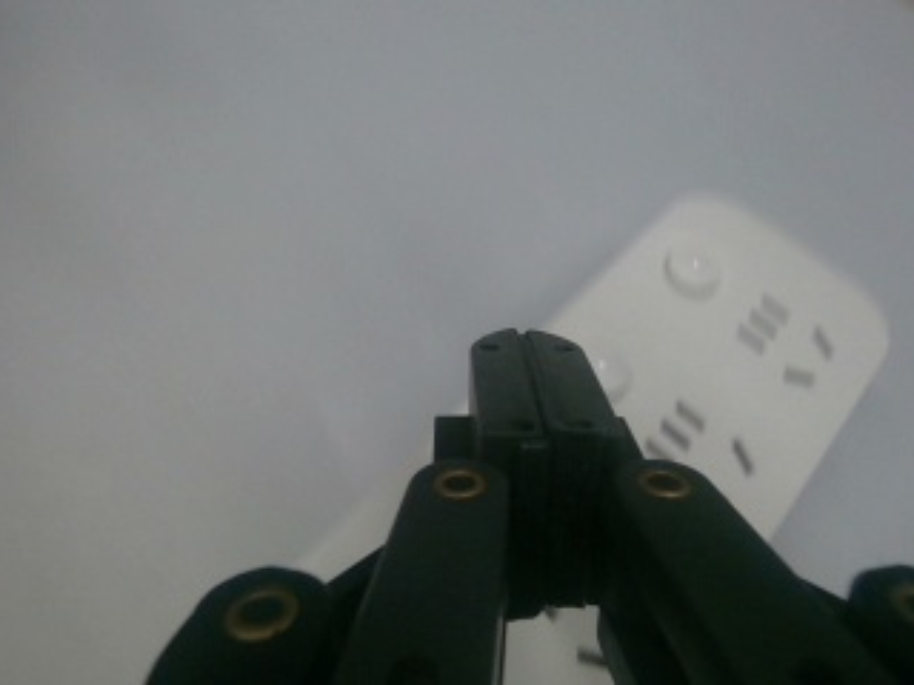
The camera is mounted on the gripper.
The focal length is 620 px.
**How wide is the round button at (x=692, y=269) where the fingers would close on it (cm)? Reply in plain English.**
Just about 1.4 centimetres.

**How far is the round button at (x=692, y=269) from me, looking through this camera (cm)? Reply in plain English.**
16.2 centimetres.

